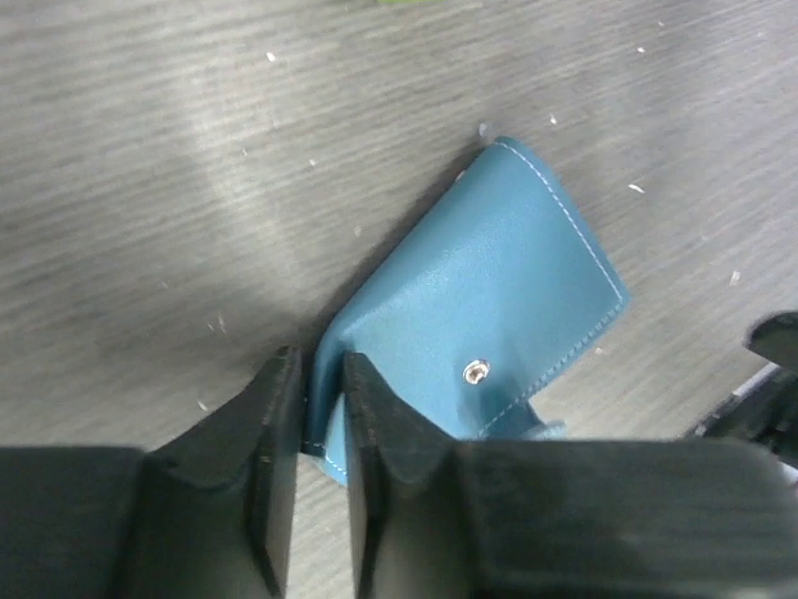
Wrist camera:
Operator: How far laterally do the gripper fingers have to travel to be aligned with the card holder @ column 488, row 285 in cm?
Robot: To be in line with the card holder @ column 488, row 285, the fingertips should slide 4.9 centimeters right.
Operator: Advance the TCP 1 centimeter along its approach direction: would it remain short of the card holder @ column 488, row 285?
Robot: Yep.
